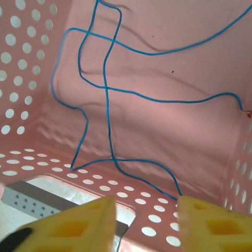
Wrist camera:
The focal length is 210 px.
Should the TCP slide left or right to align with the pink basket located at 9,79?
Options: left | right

left

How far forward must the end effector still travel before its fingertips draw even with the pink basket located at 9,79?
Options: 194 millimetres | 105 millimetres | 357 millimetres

105 millimetres

